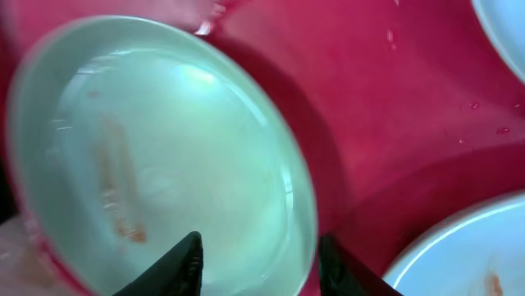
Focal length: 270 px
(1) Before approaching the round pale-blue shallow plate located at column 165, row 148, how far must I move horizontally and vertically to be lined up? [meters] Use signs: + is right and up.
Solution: [-0.055, +0.007]
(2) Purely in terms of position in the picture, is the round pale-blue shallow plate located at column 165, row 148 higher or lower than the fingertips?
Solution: Higher
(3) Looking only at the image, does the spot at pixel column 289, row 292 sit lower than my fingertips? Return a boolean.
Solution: True
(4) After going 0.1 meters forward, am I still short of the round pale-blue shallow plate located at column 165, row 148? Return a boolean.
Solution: False
